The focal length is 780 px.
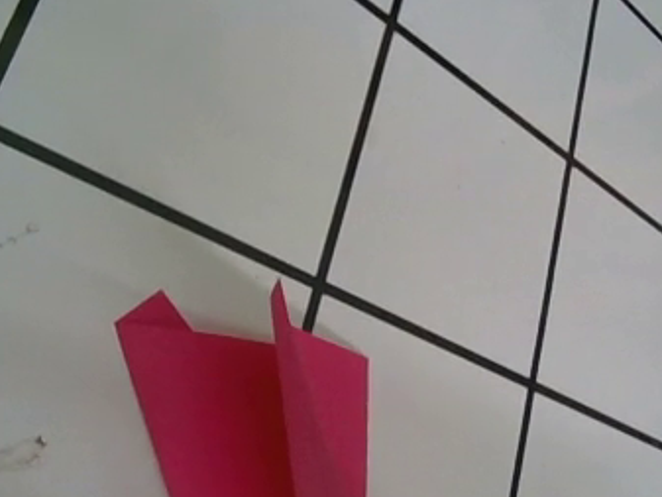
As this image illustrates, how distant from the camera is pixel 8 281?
193mm

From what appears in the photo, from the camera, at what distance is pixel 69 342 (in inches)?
7.78

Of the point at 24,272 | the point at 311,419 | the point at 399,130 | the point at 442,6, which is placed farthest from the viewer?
the point at 442,6

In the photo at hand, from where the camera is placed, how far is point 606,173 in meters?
0.336

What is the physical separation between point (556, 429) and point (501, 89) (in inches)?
5.33

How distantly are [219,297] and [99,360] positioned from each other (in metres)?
0.037

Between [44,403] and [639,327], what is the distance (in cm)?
24.9

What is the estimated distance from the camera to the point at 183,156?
0.736 feet

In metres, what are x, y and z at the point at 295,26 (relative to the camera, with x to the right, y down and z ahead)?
(-0.010, -0.069, 0.254)

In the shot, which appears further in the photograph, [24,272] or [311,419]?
[311,419]

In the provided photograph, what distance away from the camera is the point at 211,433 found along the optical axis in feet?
0.691

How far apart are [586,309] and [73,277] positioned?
20.2 cm

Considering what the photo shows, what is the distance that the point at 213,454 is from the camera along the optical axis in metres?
0.210

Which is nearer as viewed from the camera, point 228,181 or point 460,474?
point 228,181

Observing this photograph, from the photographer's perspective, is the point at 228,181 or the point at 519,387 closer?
the point at 228,181

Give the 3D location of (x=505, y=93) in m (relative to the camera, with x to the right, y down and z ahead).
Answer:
(0.069, -0.061, 0.306)

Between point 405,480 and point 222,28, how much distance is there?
14.9cm

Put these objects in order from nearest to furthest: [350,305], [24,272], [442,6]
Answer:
1. [24,272]
2. [350,305]
3. [442,6]

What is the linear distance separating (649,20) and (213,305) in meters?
0.281

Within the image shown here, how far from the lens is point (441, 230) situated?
0.274 metres

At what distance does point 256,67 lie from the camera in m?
0.243

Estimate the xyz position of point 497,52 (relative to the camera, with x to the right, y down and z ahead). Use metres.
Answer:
(0.066, -0.078, 0.308)

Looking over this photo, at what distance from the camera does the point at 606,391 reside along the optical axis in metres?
0.311
